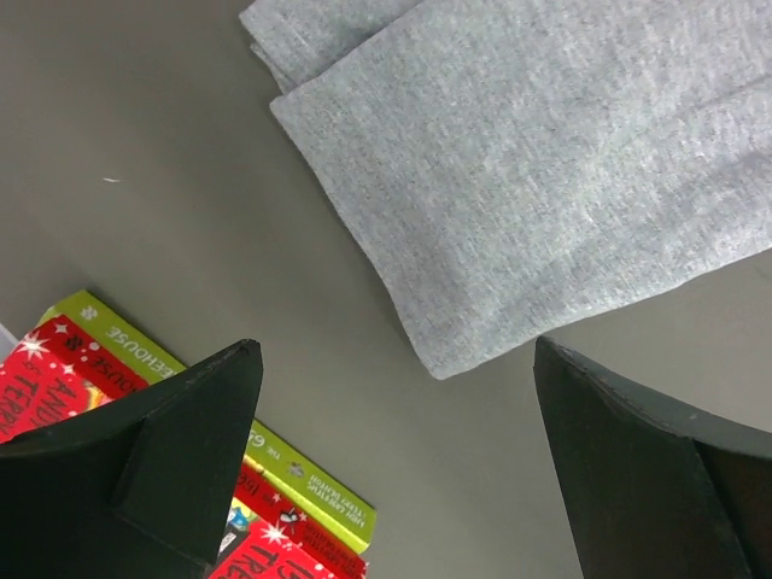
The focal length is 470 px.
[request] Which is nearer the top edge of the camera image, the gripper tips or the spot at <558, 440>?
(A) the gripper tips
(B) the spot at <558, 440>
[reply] A
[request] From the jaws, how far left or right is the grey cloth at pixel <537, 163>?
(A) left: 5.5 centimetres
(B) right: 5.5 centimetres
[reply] B
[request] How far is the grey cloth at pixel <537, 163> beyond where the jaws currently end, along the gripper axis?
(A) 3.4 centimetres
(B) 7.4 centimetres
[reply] B
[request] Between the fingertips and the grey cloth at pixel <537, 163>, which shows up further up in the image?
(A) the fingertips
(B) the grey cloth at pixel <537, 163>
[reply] B
